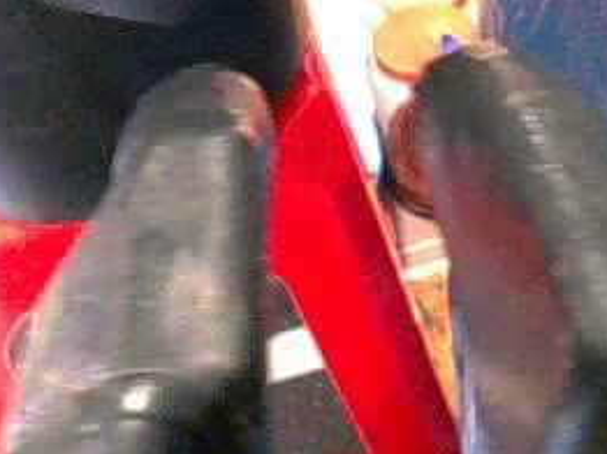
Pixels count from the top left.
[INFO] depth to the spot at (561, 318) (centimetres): 6.2
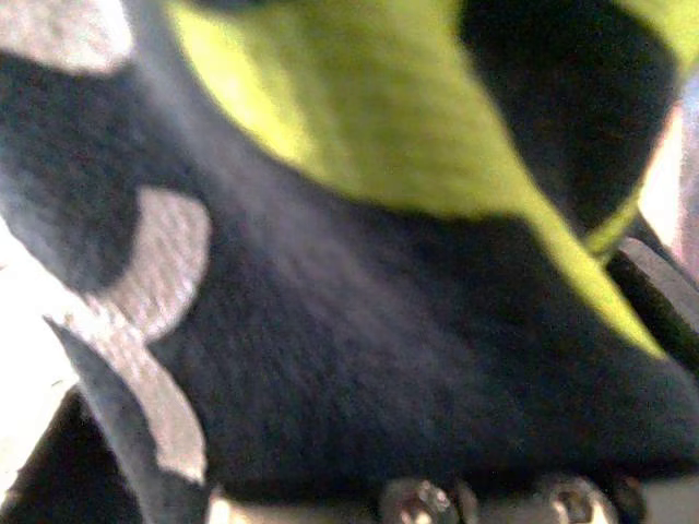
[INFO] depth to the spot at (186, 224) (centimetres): 6.3
